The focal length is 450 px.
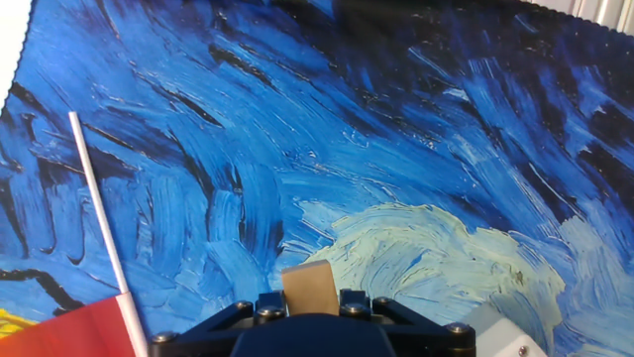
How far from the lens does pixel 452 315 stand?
36.3cm

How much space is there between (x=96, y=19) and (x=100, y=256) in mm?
188

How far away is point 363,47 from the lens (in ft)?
1.182

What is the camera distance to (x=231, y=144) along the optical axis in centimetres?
35.9

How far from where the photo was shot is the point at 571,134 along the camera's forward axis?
0.364 meters

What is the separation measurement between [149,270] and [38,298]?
0.297 feet

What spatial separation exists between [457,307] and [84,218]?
0.307m

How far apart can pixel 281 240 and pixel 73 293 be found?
170 millimetres

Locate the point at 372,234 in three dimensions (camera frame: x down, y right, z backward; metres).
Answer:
(0.049, 0.043, -0.362)

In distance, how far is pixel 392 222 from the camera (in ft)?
1.187

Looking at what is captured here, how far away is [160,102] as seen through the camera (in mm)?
358

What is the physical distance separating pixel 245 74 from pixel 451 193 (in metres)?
0.191

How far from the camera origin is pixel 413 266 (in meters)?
0.363

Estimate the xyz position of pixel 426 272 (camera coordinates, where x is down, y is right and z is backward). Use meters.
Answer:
(0.079, 0.086, -0.363)

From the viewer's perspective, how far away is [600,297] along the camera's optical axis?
365 mm

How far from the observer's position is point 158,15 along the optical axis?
1.171ft

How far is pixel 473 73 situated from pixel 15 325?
0.419 m

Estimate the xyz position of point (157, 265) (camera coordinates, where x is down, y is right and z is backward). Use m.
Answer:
(0.073, -0.131, -0.360)
